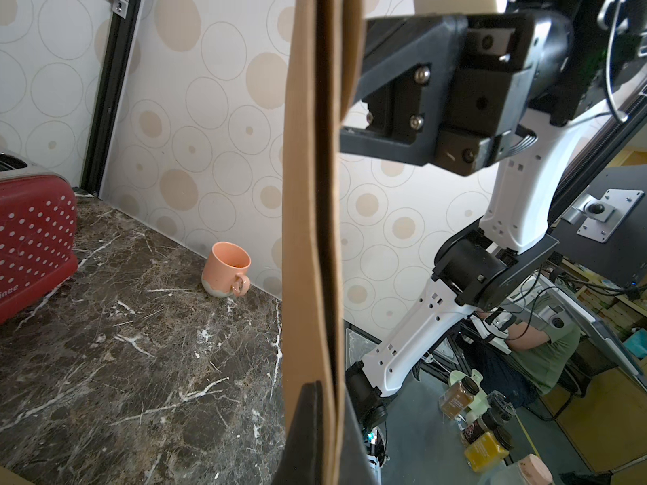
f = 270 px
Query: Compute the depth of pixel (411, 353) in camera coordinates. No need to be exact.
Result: It's about 0.42 metres away.
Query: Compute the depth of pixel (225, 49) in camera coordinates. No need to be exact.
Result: It's about 0.60 metres away.
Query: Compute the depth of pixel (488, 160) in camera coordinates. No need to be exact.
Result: It's about 0.15 metres away.
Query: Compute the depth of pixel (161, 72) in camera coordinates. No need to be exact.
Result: It's about 0.63 metres away.
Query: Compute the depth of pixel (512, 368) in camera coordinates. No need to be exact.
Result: It's about 1.42 metres away.
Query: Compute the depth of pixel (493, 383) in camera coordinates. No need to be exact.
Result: It's about 1.37 metres away.
